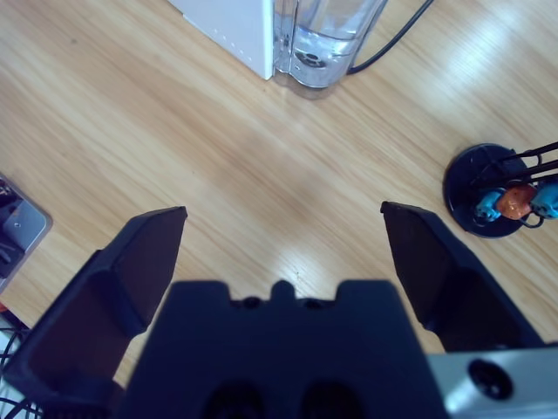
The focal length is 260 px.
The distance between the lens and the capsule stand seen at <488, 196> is 27 cm.
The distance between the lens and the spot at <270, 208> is 29 cm.
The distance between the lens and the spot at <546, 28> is 32 cm.
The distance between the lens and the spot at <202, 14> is 26 cm.
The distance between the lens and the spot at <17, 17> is 29 cm.
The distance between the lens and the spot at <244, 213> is 29 cm.
